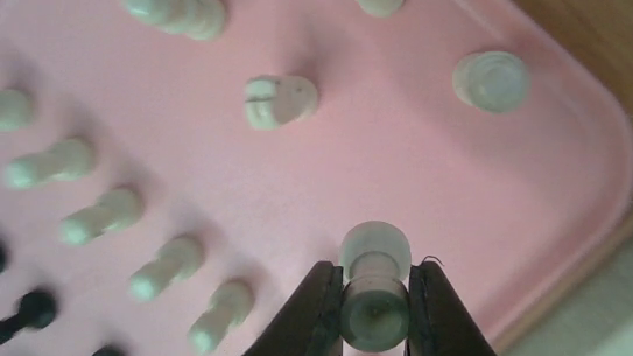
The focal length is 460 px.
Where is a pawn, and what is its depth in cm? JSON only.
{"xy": [180, 257], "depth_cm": 16.8}
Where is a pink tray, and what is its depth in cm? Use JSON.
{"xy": [511, 195], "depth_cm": 15.9}
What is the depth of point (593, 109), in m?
0.15
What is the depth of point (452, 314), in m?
0.07
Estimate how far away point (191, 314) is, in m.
0.18
